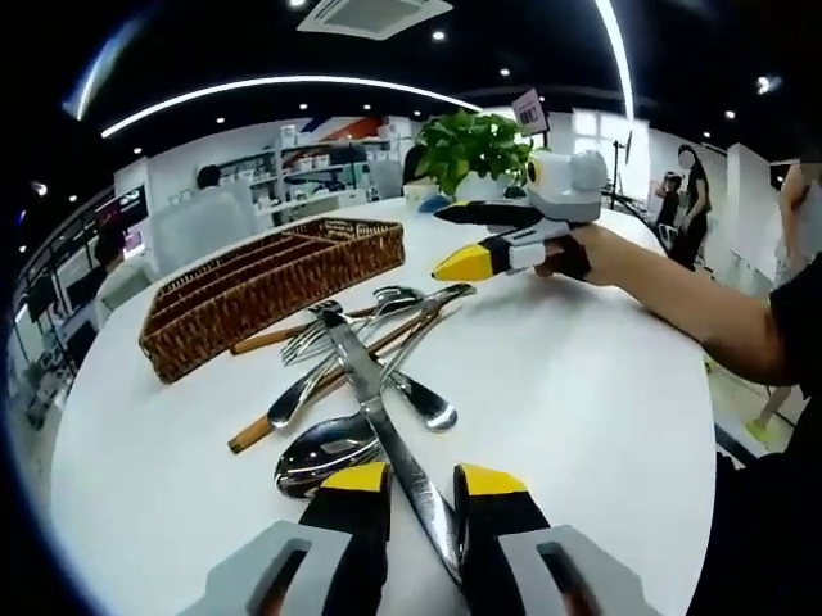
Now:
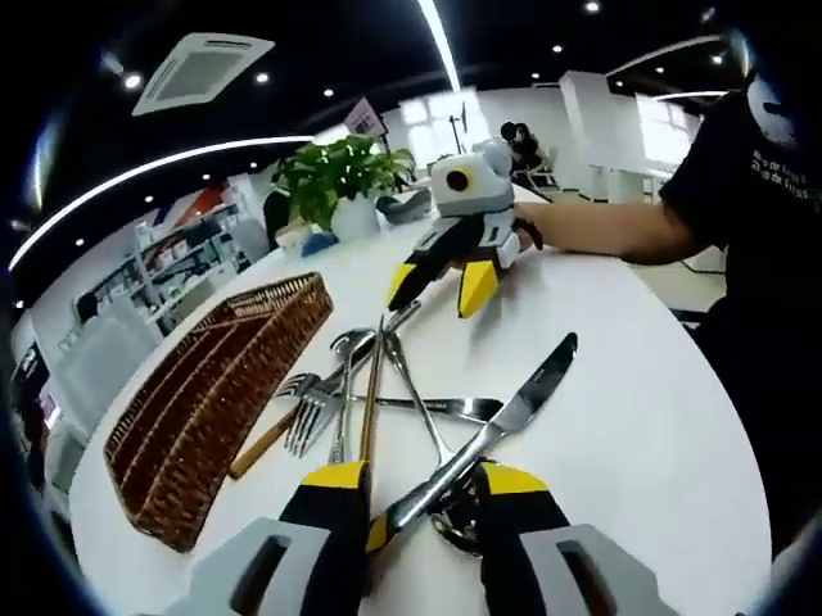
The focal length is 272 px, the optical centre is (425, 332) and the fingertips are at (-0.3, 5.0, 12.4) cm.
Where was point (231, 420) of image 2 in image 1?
[257, 309]
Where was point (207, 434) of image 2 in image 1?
[231, 309]
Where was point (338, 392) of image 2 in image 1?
[352, 330]
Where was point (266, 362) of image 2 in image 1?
[312, 279]
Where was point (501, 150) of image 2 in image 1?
[595, 168]
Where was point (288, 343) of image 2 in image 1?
[341, 273]
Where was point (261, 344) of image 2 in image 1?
[315, 263]
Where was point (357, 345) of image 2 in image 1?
[396, 300]
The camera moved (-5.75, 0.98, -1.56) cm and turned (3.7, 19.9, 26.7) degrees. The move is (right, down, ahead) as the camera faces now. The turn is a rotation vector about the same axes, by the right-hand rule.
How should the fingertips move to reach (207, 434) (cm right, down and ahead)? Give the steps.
Same point in image 1: (231, 309)
Lens distortion: noticeable, but triangulation still works here
Corrected for the turn = (231, 309) rotated by (-3.7, -19.9, -26.7) degrees = (53, 477)
Shift in x = 53 - 207 = -154 px
Pixels from centre = 53 - 425 = -372 px
Depth = (focal length * move right - pixels from centre * move ahead) / shift = (272 * (-5.75) - (-372) * (-1.56)) / (-154) = (-1564 - 580.32) / (-154) = -2144.32 / (-154) = 13.9 cm
Right of the camera ~ -15.8 cm
Down from the camera ~ 7.4 cm
Offset = (right, down, depth) - fingertips = (-15.8, 7.4, 13.9) - (-0.3, 5.0, 12.4) = (-15.5, 2.4, 1.5) cm
If I closed now, would that point be between the fingertips? no
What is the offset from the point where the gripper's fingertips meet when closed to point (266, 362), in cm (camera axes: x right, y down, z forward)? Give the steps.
Same point in image 1: (312, 279)
Lens distortion: too large to triangulate
Depth ~ 22.1 cm
Right of the camera ~ -14.8 cm
Down from the camera ~ 2.8 cm
Offset = (right, down, depth) - fingertips = (-14.8, 2.8, 22.1) - (-0.3, 5.0, 12.4) = (-14.5, -2.2, 9.7) cm
If I closed now, would that point be between the fingertips? no
